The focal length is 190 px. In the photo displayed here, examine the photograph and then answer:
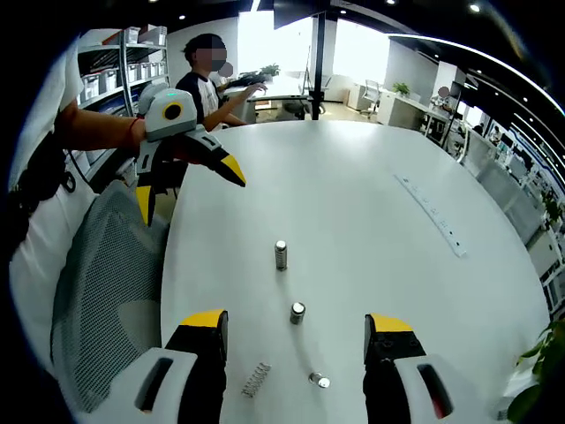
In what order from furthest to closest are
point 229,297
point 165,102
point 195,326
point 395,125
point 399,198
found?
point 395,125 → point 399,198 → point 229,297 → point 165,102 → point 195,326

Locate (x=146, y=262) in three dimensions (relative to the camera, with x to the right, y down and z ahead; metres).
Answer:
(-0.252, 0.064, 0.254)

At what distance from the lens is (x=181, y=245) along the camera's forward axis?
0.292 metres

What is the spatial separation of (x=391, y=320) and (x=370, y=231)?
223mm

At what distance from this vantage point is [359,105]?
11.031 ft

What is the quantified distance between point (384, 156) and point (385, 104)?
3.465 meters

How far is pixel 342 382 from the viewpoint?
16.6 centimetres

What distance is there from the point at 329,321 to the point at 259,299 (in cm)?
10.0

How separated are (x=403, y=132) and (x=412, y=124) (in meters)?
3.281

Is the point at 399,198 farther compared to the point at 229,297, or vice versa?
the point at 399,198

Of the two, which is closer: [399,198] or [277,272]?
[277,272]

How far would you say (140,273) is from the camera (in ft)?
0.766

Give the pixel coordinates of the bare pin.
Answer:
[318,381]

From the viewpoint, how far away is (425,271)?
0.269m

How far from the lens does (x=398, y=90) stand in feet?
8.807

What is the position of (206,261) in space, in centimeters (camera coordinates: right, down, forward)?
(-13.5, 5.6, 27.6)

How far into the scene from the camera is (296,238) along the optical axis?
12.27 inches

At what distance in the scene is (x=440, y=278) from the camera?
0.845ft
